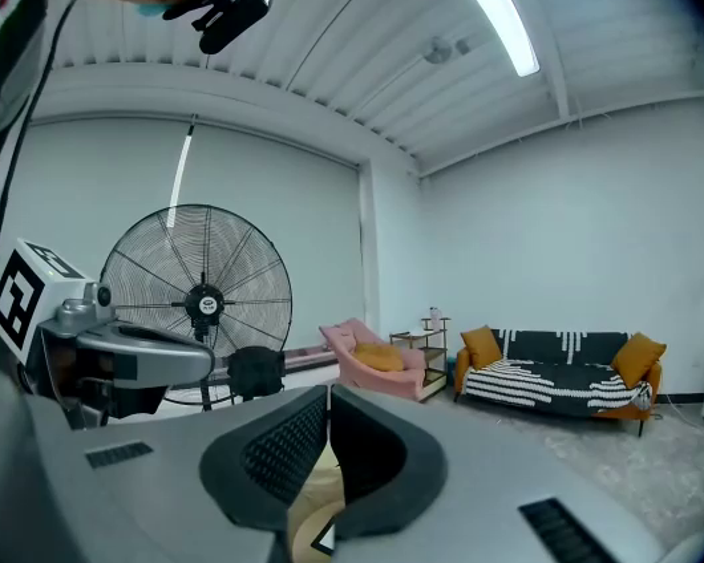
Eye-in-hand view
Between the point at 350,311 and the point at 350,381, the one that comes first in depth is the point at 350,381.
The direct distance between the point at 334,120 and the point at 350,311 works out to one hundred ninety-nine centimetres.
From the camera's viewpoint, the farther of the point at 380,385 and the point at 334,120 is the point at 334,120.
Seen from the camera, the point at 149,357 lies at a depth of ten centimetres.
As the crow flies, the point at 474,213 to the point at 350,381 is two hundred thirty-six centimetres.
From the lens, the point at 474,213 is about two hundred twenty-five centimetres away.
